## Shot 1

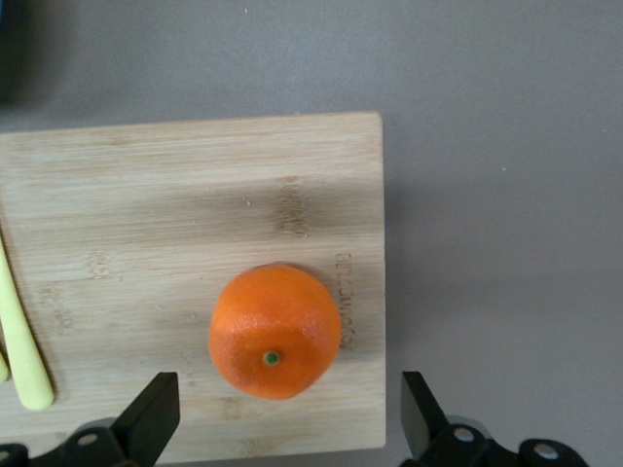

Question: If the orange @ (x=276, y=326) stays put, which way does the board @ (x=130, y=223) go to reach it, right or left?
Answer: Right.

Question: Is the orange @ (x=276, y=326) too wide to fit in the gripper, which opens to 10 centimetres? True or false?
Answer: False.

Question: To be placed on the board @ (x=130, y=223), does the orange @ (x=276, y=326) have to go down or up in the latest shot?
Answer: Up.

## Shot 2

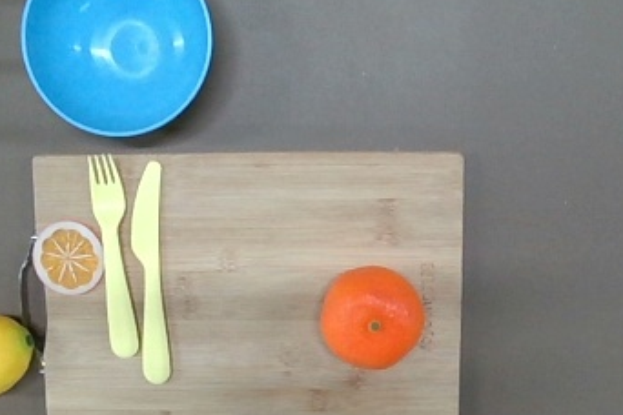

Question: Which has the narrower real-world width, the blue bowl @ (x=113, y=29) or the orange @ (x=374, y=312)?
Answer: The orange.

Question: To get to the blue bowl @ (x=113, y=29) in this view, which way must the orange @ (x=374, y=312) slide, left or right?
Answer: Left.

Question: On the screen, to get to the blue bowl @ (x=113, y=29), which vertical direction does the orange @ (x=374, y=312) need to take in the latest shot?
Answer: Up.

